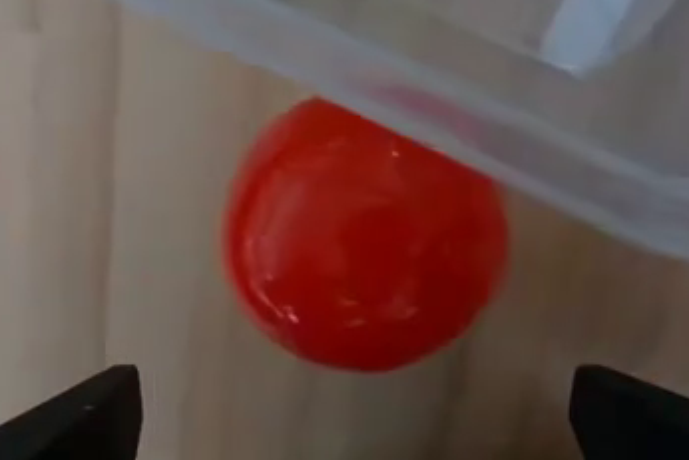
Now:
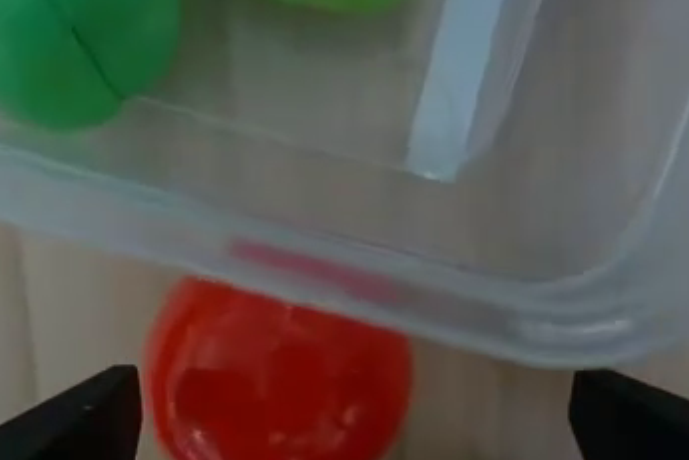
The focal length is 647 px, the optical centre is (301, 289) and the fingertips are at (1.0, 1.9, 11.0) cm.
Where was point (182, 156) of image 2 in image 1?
out of view
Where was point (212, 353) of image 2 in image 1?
[296, 200]
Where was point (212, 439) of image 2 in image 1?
[283, 285]
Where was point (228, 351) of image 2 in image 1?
[312, 202]
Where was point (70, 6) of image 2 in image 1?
out of view
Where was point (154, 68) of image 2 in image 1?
out of view
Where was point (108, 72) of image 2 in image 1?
out of view
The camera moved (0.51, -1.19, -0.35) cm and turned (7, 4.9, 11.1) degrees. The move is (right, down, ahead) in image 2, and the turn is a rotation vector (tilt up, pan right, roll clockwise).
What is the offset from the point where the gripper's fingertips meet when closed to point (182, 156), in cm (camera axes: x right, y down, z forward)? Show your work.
Match in image 1: out of view, so can't triangulate
Depth ≈ 14.9 cm
Right of the camera = (x - centre x) * depth / focal length = (182 - 301) * 14.9 / 647 = -2.7 cm
Down from the camera = (y - centre y) * depth / focal length = (156 - 289) * 14.9 / 647 = -3.1 cm
Offset = (right, down, depth) - fingertips = (-2.7, -3.1, 14.9) - (1.0, 1.9, 11.0) = (-3.7, -5.0, 3.9) cm
Would the fingertips close on that exact spot? no
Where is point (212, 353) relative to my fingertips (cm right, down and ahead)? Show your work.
Match in image 1: (296, 200)
Lens distortion: small
With the camera's turn undone = (296, 200) rotated by (-7, -4.9, -11.1) degrees = (232, 287)
Disparity in y = 287 - 353 = -66 px
Pixels from centre = 287 - 289 = -2 px
Depth = (focal length * move down - pixels from centre * move ahead) / disparity = (647 * (-1.19) - (-2) * (-0.35)) / (-66) = (-769.93 - 0.7) / (-66) = -770.63 / (-66) = 11.7 cm
Right of the camera = (x - centre x) * depth / focal length = (212 - 301) * 11.7 / 647 = -1.6 cm
Down from the camera = (y - centre y) * depth / focal length = (353 - 289) * 11.7 / 647 = 1.2 cm
Offset = (right, down, depth) - fingertips = (-1.6, 1.2, 11.7) - (1.0, 1.9, 11.0) = (-2.6, -0.7, 0.7) cm
Would the fingertips close on that exact spot? maybe
